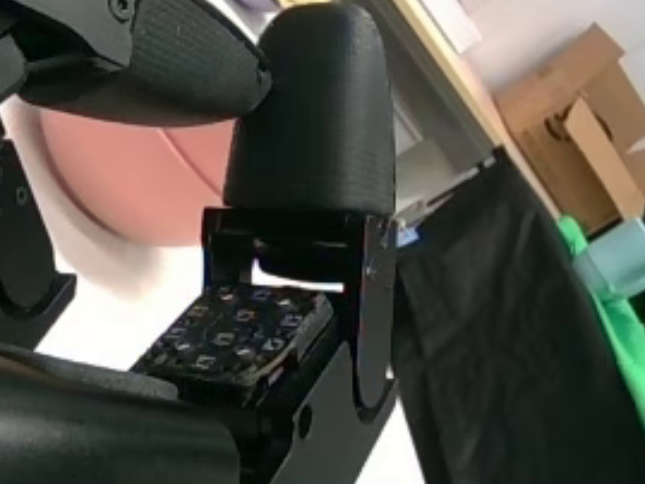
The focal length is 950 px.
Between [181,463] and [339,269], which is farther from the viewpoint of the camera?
[339,269]

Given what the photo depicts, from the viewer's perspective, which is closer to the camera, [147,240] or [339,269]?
[339,269]

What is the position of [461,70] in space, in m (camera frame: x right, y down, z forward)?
(0.288, -0.360, 1.997)

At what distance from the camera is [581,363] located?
3.263ft

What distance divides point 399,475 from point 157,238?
24.3cm

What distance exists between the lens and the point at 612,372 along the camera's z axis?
972 millimetres

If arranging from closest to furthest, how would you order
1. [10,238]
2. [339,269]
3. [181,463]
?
[181,463], [10,238], [339,269]

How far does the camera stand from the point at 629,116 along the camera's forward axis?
2.334 meters

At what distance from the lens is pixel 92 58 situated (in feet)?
0.323

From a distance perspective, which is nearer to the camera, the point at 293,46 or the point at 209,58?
the point at 209,58

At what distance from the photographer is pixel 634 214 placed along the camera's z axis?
221.3 cm

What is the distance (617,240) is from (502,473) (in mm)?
315

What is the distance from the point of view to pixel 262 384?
121mm

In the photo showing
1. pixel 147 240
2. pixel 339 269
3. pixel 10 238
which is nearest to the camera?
pixel 10 238

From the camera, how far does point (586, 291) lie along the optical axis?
3.486ft

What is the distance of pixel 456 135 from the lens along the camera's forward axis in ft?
6.891

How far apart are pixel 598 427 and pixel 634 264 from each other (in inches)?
8.90

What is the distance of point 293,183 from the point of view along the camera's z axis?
0.141 meters

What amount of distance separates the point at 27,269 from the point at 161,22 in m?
0.039

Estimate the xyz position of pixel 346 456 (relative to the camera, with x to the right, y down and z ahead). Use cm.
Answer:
(0.3, 3.1, 13.7)

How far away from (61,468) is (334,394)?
0.063 metres

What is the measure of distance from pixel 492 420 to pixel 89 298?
2.396 ft

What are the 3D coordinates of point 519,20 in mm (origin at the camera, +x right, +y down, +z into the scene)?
(467, -532, 2283)
